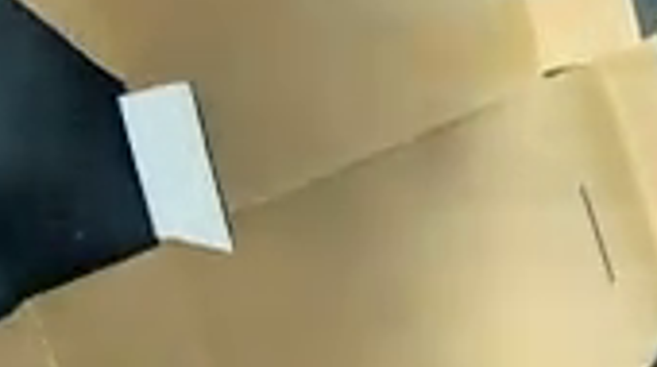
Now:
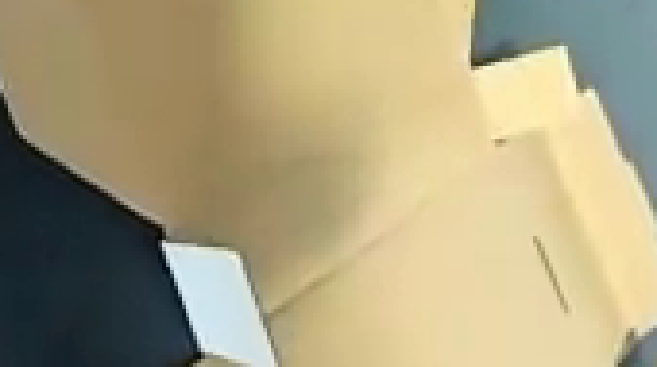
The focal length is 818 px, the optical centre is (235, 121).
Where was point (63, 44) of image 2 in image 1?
out of view
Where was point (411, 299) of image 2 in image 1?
[421, 226]
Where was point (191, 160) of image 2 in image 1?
[167, 22]
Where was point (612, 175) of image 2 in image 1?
out of view
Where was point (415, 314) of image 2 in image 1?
[424, 244]
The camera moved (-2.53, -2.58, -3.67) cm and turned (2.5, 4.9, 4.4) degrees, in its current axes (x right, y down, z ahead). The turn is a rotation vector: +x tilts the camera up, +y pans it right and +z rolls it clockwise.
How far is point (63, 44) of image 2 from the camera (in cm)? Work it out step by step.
Match in image 1: out of view, so can't triangulate
Depth ≈ 23.7 cm
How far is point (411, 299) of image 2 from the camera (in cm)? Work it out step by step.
Match in image 1: (421, 226)
Lens distortion: small
Without the rotation = (421, 226) rotated by (-2.5, -4.9, -4.4) degrees = (358, 249)
Shift in x = 358 - 411 = -53 px
Pixels from centre = 358 - 235 = 123 px
Depth = (focal length × move right - pixels from centre × move ahead) / shift = (818 × (-2.53) - 123 × (-3.67)) / (-53) = (-2069.54 - (-451.41)) / (-53) = -1618.13 / (-53) = 30.5 cm
